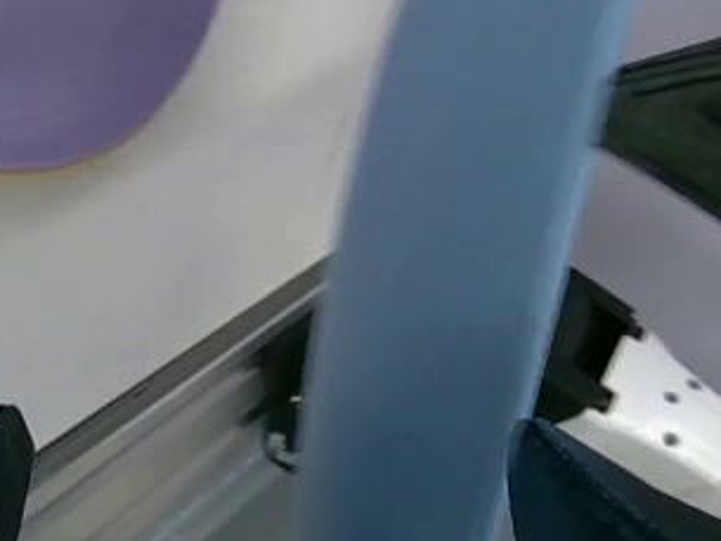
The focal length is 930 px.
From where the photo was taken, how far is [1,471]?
0.134 m

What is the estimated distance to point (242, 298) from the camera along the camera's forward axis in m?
0.482

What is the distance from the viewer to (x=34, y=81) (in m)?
0.339

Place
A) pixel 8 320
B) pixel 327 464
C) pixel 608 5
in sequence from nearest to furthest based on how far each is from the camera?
pixel 608 5
pixel 327 464
pixel 8 320

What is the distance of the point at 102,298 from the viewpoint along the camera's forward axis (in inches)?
15.89

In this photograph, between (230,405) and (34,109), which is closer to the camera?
(34,109)

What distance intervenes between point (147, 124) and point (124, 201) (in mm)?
36

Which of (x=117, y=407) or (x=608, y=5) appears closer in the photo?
(x=608, y=5)

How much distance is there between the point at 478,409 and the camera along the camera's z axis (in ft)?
0.436

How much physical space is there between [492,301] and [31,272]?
0.283 meters

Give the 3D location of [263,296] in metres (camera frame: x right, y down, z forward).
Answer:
(-0.052, 0.014, 0.496)

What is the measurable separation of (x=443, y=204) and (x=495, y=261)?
0.49 inches

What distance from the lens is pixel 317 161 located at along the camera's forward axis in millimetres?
517

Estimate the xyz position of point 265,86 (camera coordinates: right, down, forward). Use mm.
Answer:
(-49, -93, 474)

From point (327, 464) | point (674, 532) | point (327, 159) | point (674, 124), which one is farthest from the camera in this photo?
point (327, 159)

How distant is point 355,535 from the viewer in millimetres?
147

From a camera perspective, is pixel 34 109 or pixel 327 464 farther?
pixel 34 109

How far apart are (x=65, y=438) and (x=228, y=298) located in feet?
0.376

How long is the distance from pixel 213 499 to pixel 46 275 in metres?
0.168

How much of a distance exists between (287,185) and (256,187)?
0.025m

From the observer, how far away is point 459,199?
13.6 centimetres

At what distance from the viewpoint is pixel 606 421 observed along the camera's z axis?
46.6 centimetres

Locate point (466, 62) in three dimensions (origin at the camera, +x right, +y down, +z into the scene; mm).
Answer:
(15, -30, 138)
